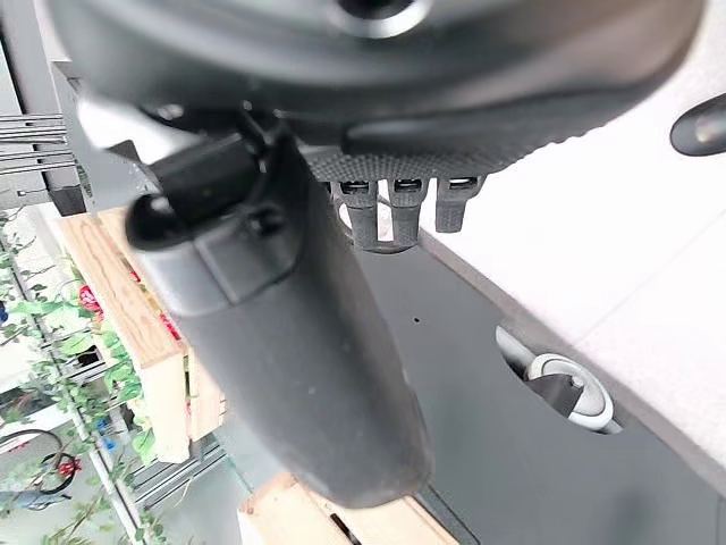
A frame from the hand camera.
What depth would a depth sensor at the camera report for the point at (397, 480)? around 84 mm
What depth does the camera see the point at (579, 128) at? around 62 mm
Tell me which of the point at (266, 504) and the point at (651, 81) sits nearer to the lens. the point at (651, 81)
